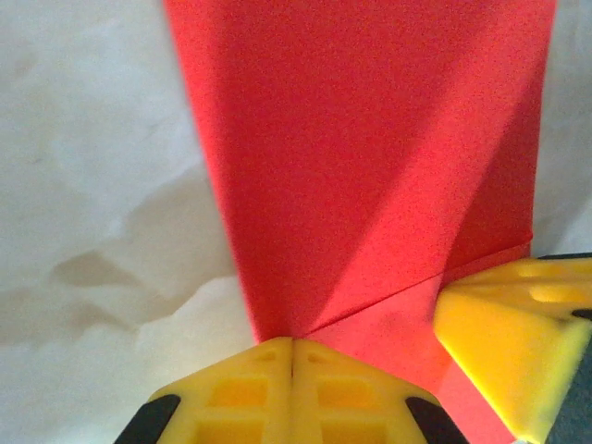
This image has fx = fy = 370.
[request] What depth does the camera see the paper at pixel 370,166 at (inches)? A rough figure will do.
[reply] 3 in from the camera.
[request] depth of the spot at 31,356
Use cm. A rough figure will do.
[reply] The camera is 7 cm from the spot at 31,356.
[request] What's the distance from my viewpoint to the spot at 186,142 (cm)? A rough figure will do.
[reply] 7 cm from the camera.
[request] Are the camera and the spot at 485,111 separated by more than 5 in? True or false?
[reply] False.
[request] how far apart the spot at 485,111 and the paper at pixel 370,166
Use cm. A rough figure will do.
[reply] Looks like 4 cm.
